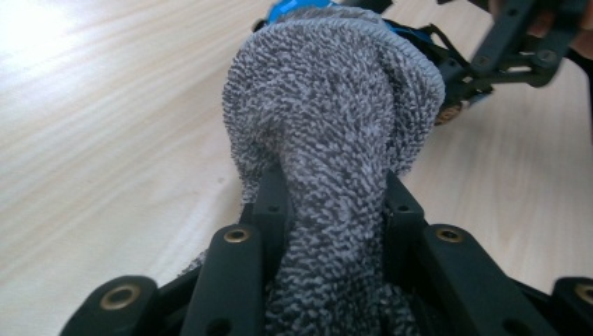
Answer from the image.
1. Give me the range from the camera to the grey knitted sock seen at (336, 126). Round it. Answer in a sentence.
The grey knitted sock seen at (336, 126) has a depth from the camera of 8 centimetres.
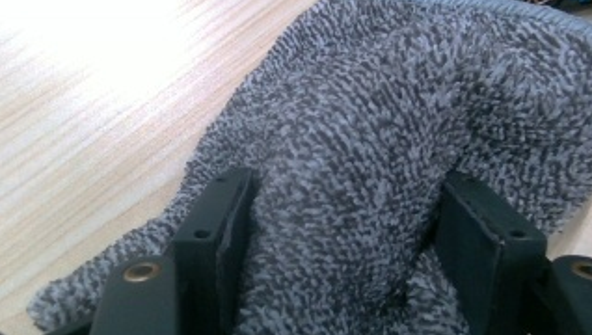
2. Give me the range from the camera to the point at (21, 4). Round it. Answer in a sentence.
The point at (21, 4) has a depth from the camera of 18 centimetres.
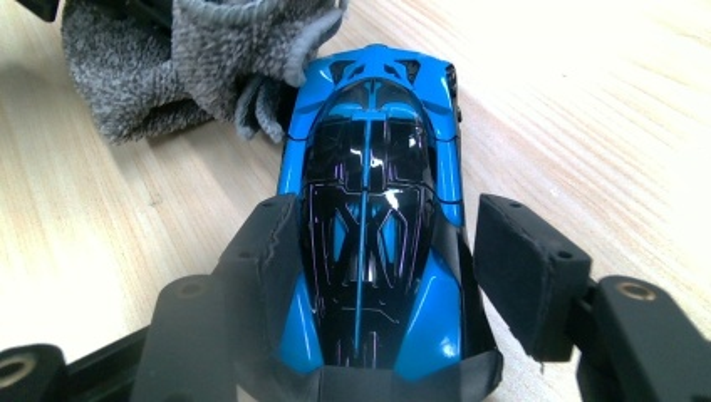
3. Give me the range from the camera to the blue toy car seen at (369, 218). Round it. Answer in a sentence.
The blue toy car seen at (369, 218) has a depth from the camera of 9 centimetres.
